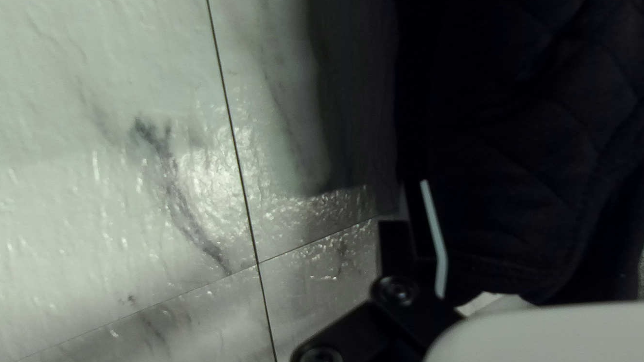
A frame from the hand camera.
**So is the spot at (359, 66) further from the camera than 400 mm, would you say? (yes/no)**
no

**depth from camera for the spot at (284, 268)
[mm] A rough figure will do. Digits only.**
219

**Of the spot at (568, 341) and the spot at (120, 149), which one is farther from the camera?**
spot at (120, 149)

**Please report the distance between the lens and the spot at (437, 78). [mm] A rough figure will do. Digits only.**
166

